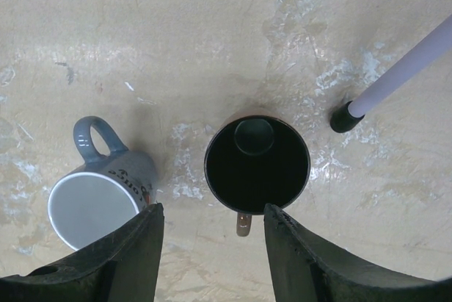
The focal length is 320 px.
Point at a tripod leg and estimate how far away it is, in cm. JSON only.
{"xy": [412, 56], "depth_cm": 18.3}
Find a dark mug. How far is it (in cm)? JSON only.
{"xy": [257, 164], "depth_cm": 27.8}
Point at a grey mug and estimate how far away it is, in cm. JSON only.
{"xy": [97, 200], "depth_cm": 22.2}
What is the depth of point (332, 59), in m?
0.254
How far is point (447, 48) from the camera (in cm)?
17.0
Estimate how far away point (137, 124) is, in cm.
28.8
